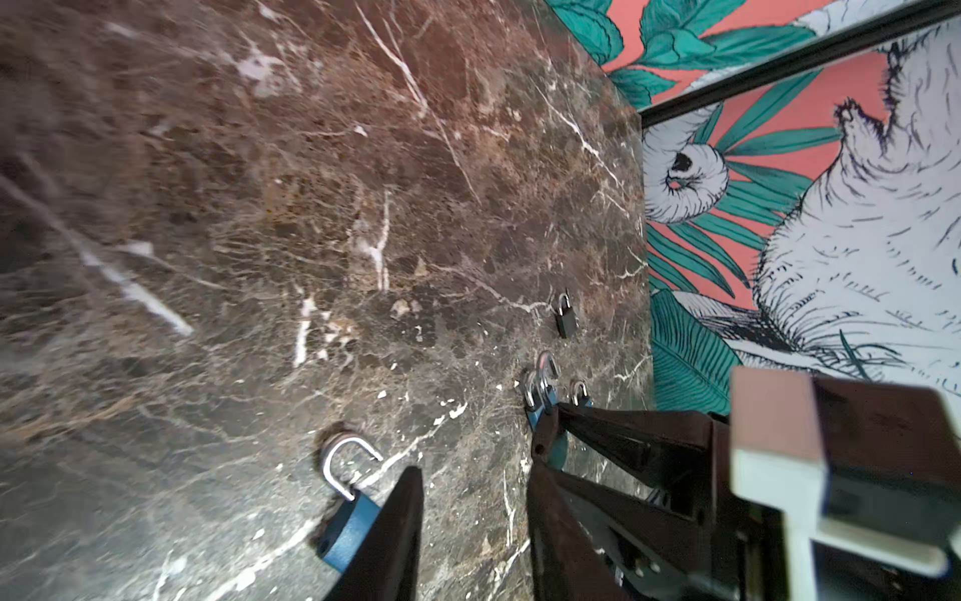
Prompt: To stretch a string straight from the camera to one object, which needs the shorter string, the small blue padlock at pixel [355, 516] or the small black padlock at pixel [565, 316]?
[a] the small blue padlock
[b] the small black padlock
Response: [a]

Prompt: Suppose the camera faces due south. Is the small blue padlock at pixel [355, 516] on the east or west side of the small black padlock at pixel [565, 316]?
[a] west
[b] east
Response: [b]

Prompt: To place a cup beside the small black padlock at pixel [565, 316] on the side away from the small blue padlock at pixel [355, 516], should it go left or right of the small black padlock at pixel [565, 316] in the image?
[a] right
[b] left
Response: [a]

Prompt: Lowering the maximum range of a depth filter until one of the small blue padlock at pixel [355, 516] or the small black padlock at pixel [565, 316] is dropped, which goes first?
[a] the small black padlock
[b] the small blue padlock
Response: [a]

